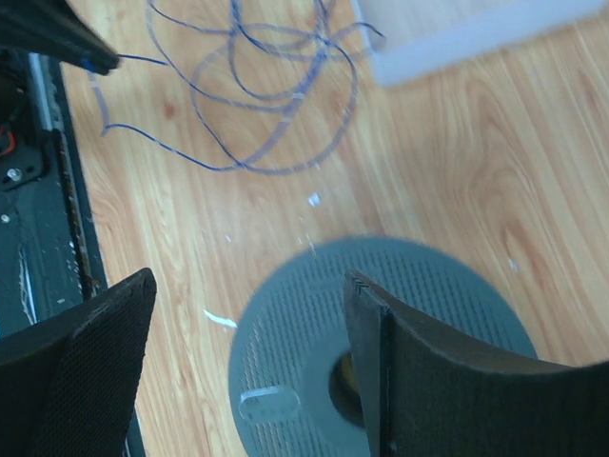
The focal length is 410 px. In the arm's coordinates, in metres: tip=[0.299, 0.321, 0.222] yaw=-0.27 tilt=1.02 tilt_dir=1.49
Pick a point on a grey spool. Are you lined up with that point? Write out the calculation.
Grey spool: at (291, 338)
Where the gripper would land, going straight down: (315, 279)
Offset right in the image ≈ -0.018 m
Offset up in the image ≈ -0.040 m
Image right, in the arm's axes = (cos(yaw), sin(yaw)) = (cos(-0.27), sin(-0.27)) = (0.964, -0.267)
Image up, in the arm's axes = (-sin(yaw), cos(yaw)) = (0.267, 0.964)
Move = offset right × image right + offset up × image up = -0.018 × (0.964, -0.267) + (-0.040) × (0.267, 0.964) = (-0.028, -0.034) m
New position = tip + move = (0.299, 0.321) + (-0.028, -0.034) = (0.271, 0.287) m
Distance to move = √((-0.028)² + (-0.034)²) = 0.044 m
Lined up (within 0.02 m)? 0.044 ≥ 0.02, so no
